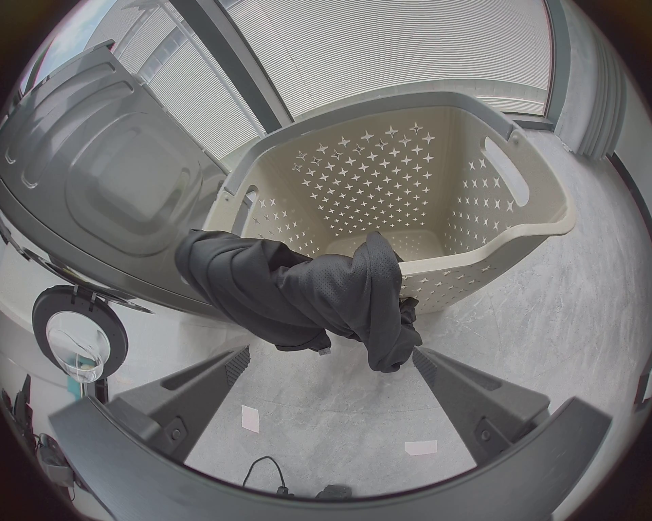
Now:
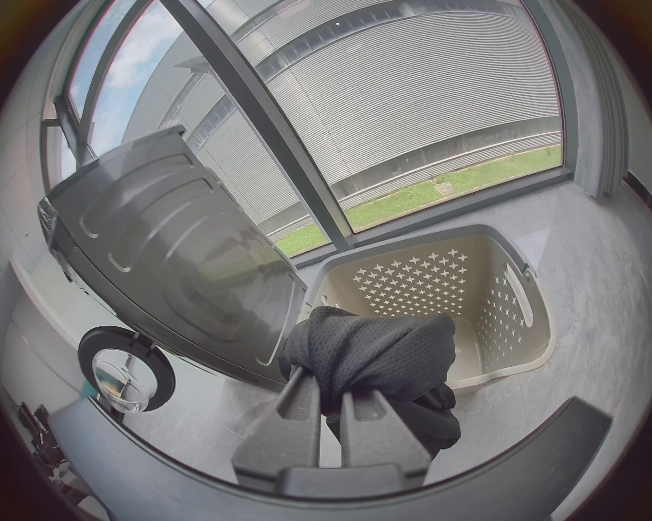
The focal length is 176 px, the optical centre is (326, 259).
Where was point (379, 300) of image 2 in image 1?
[328, 200]
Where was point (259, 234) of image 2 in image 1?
[185, 135]
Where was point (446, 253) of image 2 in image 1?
[407, 129]
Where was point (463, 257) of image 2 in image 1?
[428, 138]
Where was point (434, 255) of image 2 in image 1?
[392, 131]
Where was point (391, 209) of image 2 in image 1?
hidden
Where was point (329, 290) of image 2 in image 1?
[260, 180]
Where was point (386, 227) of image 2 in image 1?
hidden
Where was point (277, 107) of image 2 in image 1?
[223, 10]
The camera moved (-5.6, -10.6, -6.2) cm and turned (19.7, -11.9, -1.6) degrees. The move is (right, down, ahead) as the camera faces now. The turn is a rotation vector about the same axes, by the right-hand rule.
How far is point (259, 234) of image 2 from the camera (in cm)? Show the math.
Same point in image 1: (185, 135)
Lens distortion: too large to triangulate
Depth by eye ≈ 51.2 cm
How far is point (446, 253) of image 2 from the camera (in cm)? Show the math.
Same point in image 1: (407, 129)
Lens distortion: too large to triangulate
Depth by eye ≈ 30.9 cm
